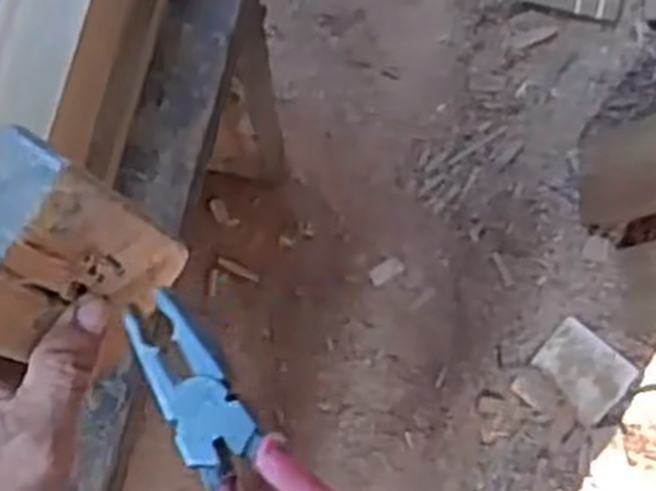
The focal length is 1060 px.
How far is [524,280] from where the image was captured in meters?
1.454

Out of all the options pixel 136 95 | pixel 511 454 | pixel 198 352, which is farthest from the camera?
pixel 511 454

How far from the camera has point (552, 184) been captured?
4.828 feet

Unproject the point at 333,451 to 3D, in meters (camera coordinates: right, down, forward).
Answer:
(0.007, 0.275, 1.393)

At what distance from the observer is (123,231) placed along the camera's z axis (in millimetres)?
412

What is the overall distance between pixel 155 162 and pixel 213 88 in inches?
2.94

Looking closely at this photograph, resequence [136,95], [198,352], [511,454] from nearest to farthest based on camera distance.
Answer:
[198,352] < [136,95] < [511,454]

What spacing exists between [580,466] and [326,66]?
635mm

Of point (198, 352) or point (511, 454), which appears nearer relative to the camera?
point (198, 352)

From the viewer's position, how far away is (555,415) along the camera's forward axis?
1.404 metres

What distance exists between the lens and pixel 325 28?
1.465 metres

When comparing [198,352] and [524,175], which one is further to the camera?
[524,175]

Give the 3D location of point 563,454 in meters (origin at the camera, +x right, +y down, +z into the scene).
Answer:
(0.310, 0.276, 1.389)

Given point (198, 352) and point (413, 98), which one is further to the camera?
point (413, 98)

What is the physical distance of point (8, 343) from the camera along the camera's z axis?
1.280 ft

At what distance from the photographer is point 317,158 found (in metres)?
1.442

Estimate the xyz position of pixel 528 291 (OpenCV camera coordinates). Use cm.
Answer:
(27.3, 6.4, 145.1)

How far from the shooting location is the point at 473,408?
1407 mm

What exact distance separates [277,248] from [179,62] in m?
0.605

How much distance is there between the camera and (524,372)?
142.7cm

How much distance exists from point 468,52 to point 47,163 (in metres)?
1.175

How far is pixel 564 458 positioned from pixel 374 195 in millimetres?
433

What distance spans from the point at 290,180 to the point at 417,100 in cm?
21.1
